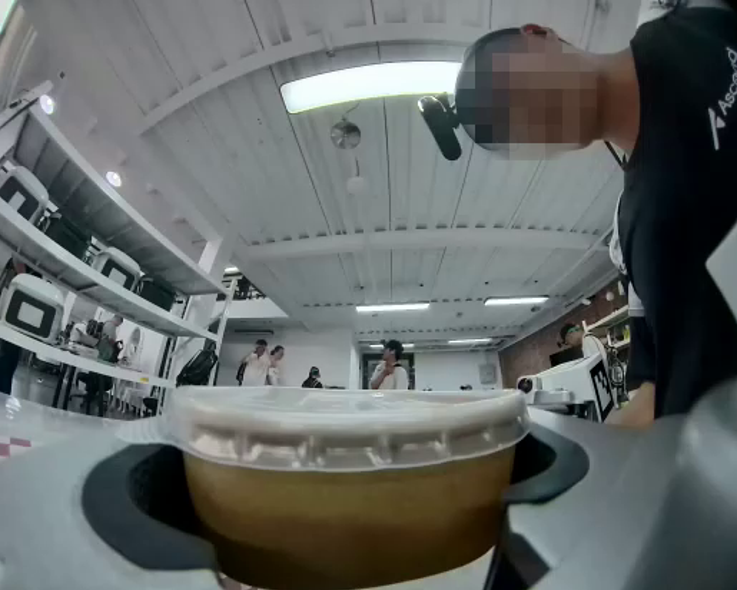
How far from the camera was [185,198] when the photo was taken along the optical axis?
1.426 metres

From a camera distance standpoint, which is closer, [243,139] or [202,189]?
[243,139]

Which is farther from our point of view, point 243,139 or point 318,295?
point 318,295

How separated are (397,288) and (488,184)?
190.7cm

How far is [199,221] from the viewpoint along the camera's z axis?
65.54 inches

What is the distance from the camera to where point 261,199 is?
182.5cm

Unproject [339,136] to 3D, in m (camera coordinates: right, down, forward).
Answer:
(-0.153, -0.910, 1.082)

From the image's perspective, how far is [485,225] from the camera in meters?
2.035

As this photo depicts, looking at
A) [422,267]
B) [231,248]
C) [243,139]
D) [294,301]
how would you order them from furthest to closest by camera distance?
[294,301] → [422,267] → [231,248] → [243,139]

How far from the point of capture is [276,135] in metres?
1.298

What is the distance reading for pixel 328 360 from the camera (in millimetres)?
4123

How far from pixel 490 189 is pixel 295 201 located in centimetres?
174.3

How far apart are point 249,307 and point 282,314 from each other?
0.702 meters

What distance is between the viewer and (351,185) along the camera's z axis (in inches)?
58.08

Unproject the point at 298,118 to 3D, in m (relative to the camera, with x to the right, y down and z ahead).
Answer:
(-0.461, -1.221, 1.208)

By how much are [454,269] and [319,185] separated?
1.935 meters

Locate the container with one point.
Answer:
[347,479]

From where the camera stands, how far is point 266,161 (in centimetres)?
147.7
